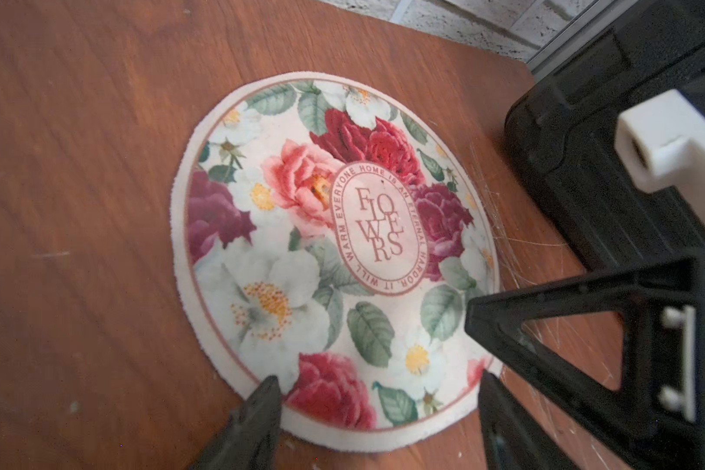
Is the rose coaster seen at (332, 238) positioned less than 5 in from the arm's fingertips?
Options: Yes | No
Answer: Yes
